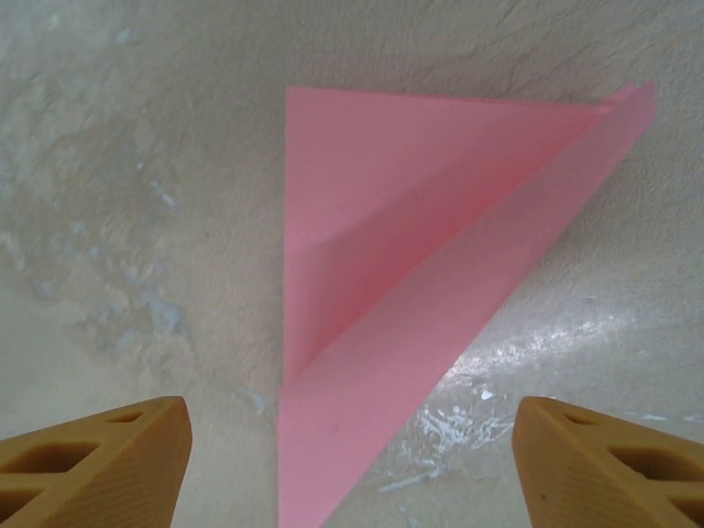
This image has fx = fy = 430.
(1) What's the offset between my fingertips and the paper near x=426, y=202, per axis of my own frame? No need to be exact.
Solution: right by 20 millimetres, then up by 32 millimetres, then forward by 48 millimetres
